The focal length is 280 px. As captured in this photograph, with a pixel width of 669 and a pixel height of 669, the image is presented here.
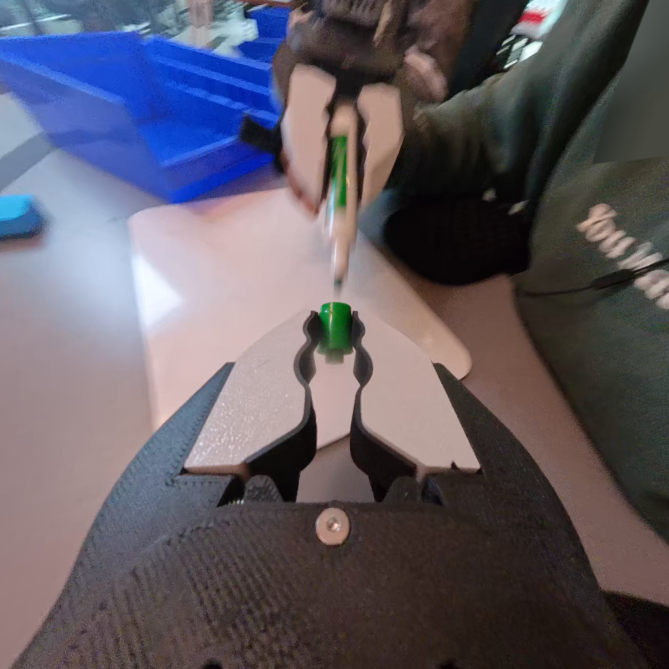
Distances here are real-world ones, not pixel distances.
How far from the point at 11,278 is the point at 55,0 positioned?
11.976 ft

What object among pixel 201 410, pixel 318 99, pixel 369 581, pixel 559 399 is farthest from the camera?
pixel 559 399

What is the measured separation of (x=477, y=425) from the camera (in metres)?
0.074

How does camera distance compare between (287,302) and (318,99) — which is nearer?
(318,99)

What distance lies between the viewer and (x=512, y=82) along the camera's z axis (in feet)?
0.973

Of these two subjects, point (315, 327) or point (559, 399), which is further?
point (559, 399)

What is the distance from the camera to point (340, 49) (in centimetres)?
18.3

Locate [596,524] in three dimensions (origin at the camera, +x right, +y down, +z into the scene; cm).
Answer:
(15.6, 11.3, 16.7)

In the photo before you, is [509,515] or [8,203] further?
[8,203]

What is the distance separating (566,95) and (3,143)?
67.9 centimetres

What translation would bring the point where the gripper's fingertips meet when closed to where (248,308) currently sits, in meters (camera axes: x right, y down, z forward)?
(-0.075, -0.014, 0.101)

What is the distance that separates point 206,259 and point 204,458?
257 mm

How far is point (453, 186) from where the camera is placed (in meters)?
0.347

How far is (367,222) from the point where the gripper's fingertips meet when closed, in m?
0.242

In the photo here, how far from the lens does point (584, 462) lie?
0.189 metres

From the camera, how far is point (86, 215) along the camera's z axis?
30.9 cm

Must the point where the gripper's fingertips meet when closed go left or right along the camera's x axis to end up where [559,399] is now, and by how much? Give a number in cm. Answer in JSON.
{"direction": "right", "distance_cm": 17.4}

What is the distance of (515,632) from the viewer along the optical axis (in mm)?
39

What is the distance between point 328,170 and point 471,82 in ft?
3.286

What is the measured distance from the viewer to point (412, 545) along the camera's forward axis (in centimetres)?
4.7

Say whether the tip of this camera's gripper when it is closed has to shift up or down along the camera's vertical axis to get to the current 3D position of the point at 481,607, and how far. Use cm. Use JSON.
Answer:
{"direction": "down", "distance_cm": 4.9}

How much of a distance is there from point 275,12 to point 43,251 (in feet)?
4.549

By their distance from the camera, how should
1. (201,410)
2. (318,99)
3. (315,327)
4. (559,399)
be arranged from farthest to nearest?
(559,399) → (318,99) → (315,327) → (201,410)

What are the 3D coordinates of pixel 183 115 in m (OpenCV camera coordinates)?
(-0.256, -0.372, 0.475)

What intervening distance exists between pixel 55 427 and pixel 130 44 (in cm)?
56.8

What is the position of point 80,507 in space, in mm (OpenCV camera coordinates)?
(-138, 94, 153)

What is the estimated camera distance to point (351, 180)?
0.507 feet
